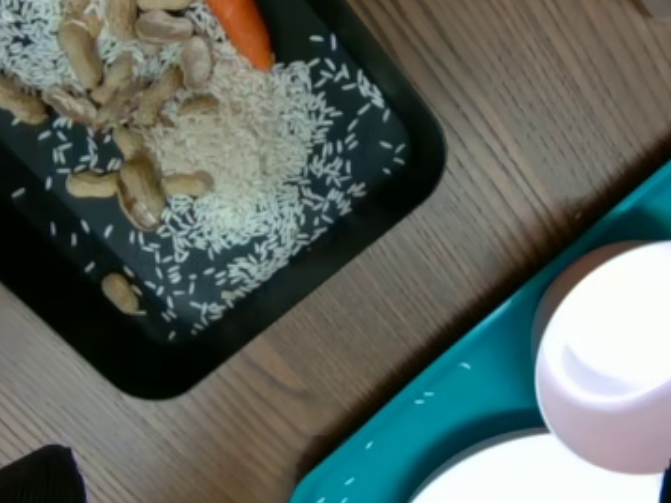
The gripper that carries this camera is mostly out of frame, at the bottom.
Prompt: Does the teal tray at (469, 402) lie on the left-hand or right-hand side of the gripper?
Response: Right

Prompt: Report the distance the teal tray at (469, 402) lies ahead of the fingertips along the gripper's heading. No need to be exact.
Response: 20 centimetres

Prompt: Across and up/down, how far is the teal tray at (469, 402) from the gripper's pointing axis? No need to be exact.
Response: Right 5 centimetres, then down 14 centimetres

